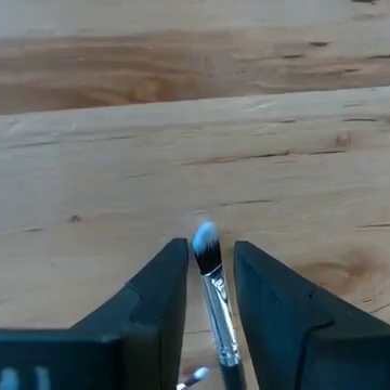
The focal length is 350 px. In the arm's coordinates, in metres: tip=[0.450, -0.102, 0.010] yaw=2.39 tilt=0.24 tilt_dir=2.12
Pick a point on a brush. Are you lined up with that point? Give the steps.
Brush: at (213, 292)
Where the gripper would land: (216, 259)
Gap right in the image: about -0.002 m
Gap up in the image: about -0.006 m
Image right, in the arm's axes = (cos(yaw), sin(yaw)) = (cos(2.39), sin(2.39)) = (-0.731, 0.683)
Image up, in the arm's axes = (-sin(yaw), cos(yaw)) = (-0.683, -0.731)
Move = gap right * image right + gap up * image up = -0.002 * (-0.731, 0.683) + (-0.006) * (-0.683, -0.731) = (0.006, 0.003) m
Goal = tip + move = (0.450, -0.102) + (0.006, 0.003) = (0.456, -0.099) m
Length of the move = sqrt(0.006^2 + 0.003^2) = 0.007 m
Lined up (within 0.02 m)? 0.007 < 0.02, so yes
